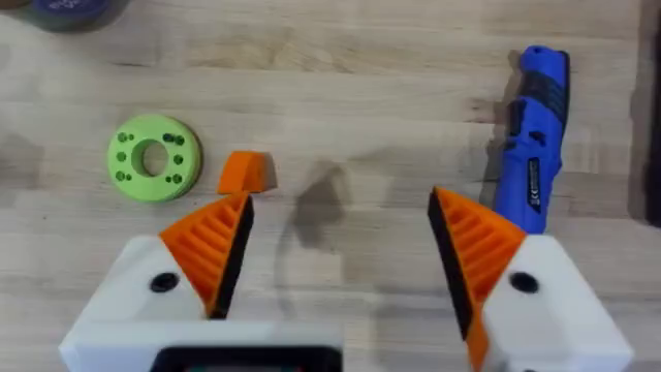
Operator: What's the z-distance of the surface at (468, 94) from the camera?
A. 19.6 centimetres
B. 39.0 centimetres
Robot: B
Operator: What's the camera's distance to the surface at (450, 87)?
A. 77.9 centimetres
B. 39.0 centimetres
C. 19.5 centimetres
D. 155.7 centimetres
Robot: B
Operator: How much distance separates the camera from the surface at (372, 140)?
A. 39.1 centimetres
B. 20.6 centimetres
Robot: A
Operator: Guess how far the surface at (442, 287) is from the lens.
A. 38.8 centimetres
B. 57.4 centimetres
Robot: A
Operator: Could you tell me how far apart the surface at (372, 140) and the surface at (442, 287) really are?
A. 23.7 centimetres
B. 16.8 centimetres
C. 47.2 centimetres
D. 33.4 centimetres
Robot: B
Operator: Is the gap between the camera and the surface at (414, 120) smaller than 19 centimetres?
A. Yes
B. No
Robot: B
